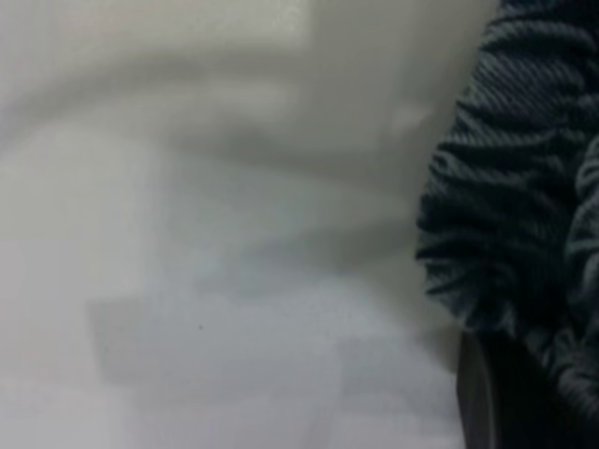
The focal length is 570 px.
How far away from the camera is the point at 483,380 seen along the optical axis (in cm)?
10.7

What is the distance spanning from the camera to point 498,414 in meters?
0.091

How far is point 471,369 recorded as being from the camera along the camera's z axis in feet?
0.390

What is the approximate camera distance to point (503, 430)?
0.282ft

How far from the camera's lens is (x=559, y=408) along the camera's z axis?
9.6cm

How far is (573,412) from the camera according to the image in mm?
95
